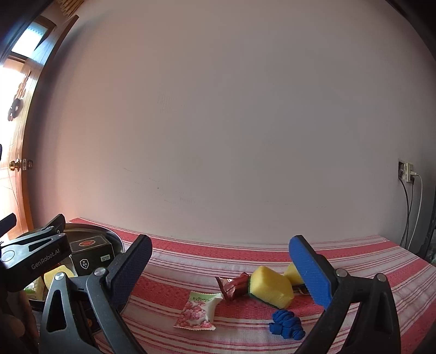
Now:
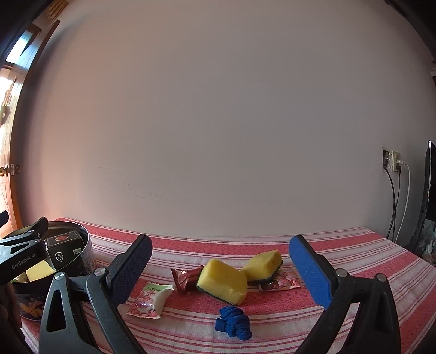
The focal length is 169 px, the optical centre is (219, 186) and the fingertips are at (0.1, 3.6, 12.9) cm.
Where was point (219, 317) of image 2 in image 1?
[271, 321]
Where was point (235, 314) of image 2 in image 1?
[289, 316]
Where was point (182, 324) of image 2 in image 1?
[235, 332]
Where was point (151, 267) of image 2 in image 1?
[189, 275]
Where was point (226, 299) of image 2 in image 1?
[276, 303]
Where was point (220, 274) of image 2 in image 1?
[271, 280]
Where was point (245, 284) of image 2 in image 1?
[291, 289]
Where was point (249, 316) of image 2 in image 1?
[299, 318]
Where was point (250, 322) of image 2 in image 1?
[301, 323]
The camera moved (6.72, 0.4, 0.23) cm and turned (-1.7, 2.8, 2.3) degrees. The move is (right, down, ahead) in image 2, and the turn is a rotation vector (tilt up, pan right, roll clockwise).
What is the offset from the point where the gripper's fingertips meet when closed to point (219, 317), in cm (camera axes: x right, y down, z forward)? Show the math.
Same point in image 1: (271, 321)
Lens distortion: too large to triangulate
Depth ≈ 17.3 cm
Right of the camera ≈ 0.0 cm
Down from the camera ≈ 17.2 cm
From the fingertips = (right, down, depth) − fingertips = (0.0, 17.2, 17.3) − (0.1, 3.6, 12.9) = (-0.1, 13.6, 4.4) cm
Between the fingers? no
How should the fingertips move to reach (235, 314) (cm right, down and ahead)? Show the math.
Same point in image 1: (289, 316)
Lens distortion: too large to triangulate
Depth ≈ 15.4 cm
Right of the camera ≈ 1.9 cm
Down from the camera ≈ 14.8 cm
From the fingertips = (right, down, depth) − fingertips = (1.9, 14.8, 15.4) − (0.1, 3.6, 12.9) = (1.8, 11.2, 2.5) cm
Between the fingers? no
